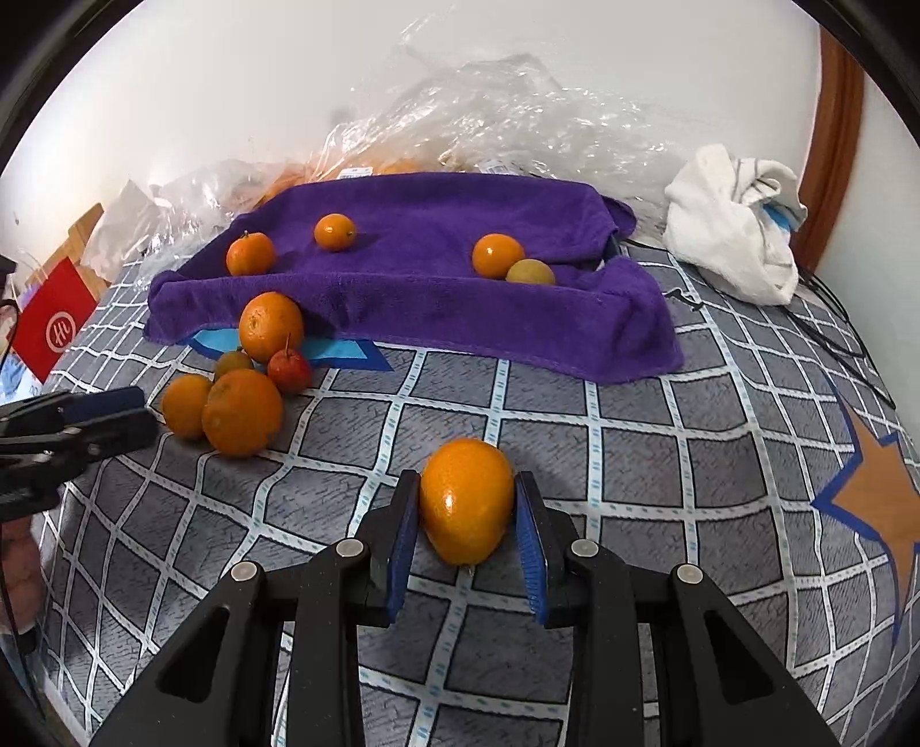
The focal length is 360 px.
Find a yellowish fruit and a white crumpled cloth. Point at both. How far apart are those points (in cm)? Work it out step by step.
Yellowish fruit: at (531, 272), depth ~ 18.4 cm
White crumpled cloth: at (733, 222), depth ~ 18.5 cm
Offset in the image plane ~ 17.6 cm
Depth offset = 18.5 - 18.4 = 0.1 cm
Distance = sqrt(offset in the image plane**2 + depth offset**2) = sqrt(17.6**2 + 0.1**2) = 17.6 cm
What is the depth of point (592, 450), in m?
0.14
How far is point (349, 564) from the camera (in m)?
0.07
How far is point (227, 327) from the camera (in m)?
0.20
